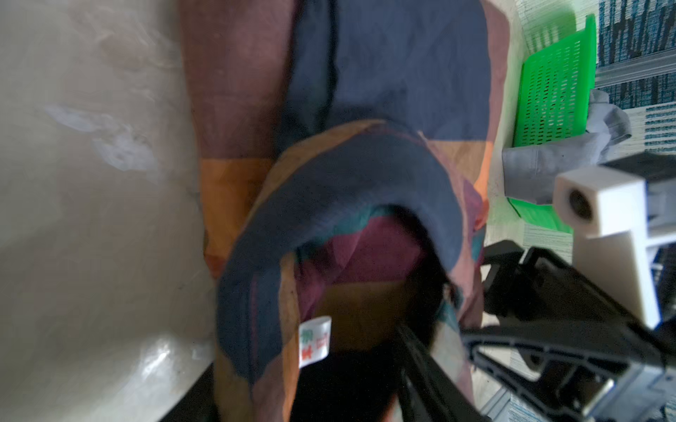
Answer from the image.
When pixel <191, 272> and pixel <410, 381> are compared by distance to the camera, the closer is pixel <410, 381>.
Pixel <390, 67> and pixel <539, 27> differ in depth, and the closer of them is pixel <390, 67>.
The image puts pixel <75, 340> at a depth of 3.5 inches.
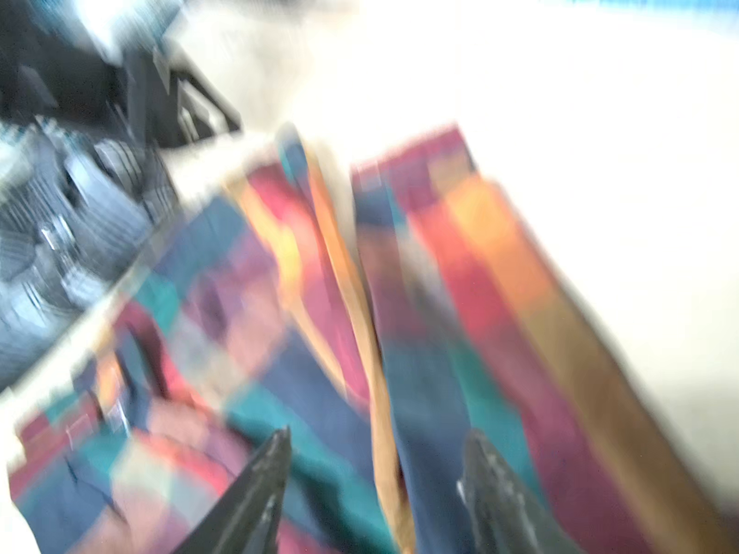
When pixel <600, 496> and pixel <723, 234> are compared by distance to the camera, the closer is pixel <600, 496>.
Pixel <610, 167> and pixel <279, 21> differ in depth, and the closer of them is pixel <610, 167>.
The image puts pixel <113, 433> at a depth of 10.4 inches.
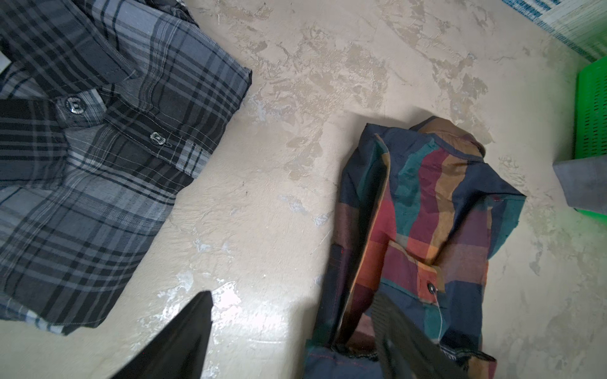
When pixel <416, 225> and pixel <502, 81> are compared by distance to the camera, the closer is pixel <416, 225>.
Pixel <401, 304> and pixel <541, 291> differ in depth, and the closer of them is pixel <401, 304>.
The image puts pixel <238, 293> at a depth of 9.2 inches.
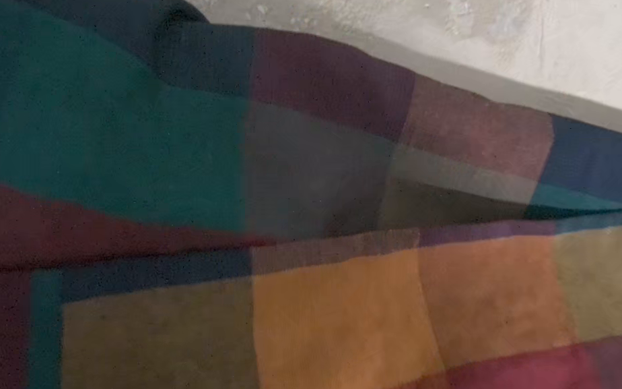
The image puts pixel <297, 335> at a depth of 4.8 inches.
